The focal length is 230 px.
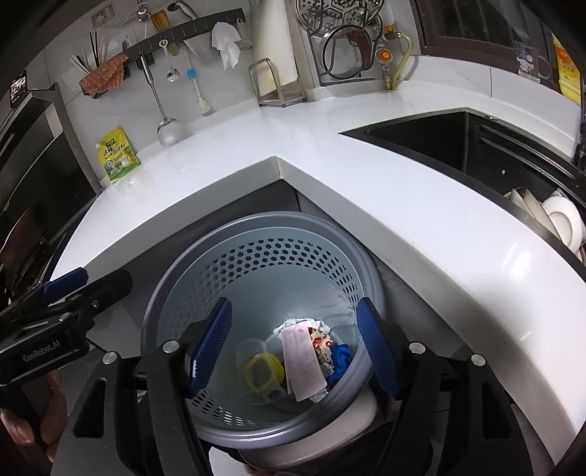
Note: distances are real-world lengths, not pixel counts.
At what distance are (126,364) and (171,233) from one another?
233 millimetres

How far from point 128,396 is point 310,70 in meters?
0.720

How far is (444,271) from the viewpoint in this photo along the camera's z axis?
103 millimetres

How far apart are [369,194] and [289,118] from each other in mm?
360

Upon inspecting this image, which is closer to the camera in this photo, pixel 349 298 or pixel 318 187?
pixel 318 187

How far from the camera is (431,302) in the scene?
0.408ft

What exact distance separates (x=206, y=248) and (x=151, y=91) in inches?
26.56

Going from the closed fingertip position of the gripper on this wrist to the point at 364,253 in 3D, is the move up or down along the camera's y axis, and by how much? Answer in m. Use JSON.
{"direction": "up", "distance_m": 0.033}

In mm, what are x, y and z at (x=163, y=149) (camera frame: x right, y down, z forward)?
(-463, -355, 642)

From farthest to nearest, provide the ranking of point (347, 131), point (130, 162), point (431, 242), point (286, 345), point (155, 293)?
point (130, 162) → point (286, 345) → point (347, 131) → point (155, 293) → point (431, 242)

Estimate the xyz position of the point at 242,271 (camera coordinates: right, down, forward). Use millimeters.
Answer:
(-80, 34, 342)

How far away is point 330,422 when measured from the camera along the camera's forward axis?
0.403 feet

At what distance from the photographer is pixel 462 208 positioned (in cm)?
13.1

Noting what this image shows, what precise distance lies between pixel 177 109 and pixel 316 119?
1.813 ft

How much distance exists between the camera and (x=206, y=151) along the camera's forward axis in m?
0.391

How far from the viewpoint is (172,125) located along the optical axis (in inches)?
22.16

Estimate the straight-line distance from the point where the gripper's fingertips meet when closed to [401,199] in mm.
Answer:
111

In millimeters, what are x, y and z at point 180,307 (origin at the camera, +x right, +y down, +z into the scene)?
(-157, 80, 274)

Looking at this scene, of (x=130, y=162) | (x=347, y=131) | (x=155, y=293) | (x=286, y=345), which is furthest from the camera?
(x=130, y=162)

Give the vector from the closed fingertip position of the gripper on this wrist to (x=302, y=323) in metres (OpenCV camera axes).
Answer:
(0.015, 0.103, 0.279)

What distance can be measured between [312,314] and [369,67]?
71.2 cm

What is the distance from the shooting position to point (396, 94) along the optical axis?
488mm

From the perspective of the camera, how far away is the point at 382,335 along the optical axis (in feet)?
0.273

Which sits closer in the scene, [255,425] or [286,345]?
[255,425]

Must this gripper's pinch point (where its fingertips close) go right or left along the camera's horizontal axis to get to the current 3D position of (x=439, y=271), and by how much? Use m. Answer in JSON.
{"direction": "right", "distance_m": 0.080}

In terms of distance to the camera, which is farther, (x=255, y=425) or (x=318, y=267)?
(x=318, y=267)

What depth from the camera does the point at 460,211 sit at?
0.128m
